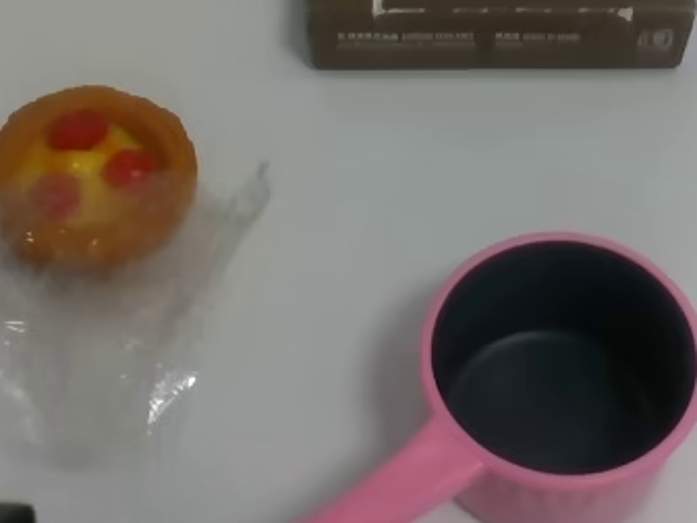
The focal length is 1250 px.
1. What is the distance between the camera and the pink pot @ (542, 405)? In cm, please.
about 38.2 centimetres
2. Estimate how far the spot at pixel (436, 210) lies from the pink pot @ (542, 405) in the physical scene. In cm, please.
about 8.5 centimetres
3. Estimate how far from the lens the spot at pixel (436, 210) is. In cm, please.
about 43.1 centimetres
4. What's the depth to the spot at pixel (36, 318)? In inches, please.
about 16.1 inches
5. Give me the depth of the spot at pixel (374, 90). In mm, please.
about 464 millimetres
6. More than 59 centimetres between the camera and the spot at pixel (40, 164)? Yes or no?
no
